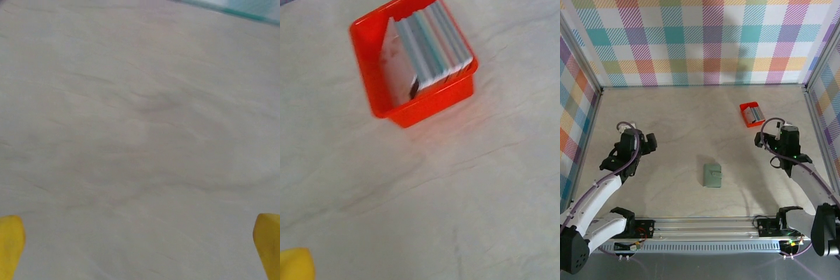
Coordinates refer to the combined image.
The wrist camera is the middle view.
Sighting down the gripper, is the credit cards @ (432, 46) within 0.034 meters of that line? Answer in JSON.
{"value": false}
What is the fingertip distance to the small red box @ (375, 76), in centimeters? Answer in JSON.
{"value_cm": 23}
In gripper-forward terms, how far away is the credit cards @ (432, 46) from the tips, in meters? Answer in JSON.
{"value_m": 0.18}
